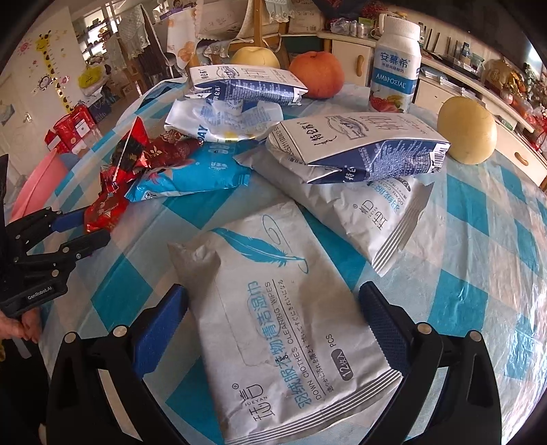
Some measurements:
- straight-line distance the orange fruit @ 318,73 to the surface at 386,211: 0.200 metres.
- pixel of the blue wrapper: 191,174
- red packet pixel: 102,209
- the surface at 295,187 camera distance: 0.139 metres.
